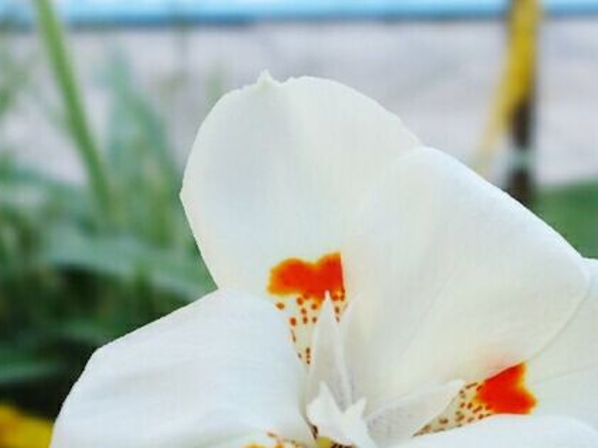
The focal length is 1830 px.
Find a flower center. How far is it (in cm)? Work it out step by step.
Position in the image: (335, 379)
Endpoints: (267, 289), (528, 413)
Size in pixels = √((528 − 267)² + (413 − 289)²) = 289 px
Physical size ≈ 2.8 cm
Depth = focal length × physical size / size in pixels = 1830 × 2.8 / 289 = 17.7 cm
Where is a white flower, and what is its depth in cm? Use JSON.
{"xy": [390, 399], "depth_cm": 17.6}
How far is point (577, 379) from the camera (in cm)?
17.1
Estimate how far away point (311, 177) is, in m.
0.17
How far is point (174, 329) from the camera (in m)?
0.17
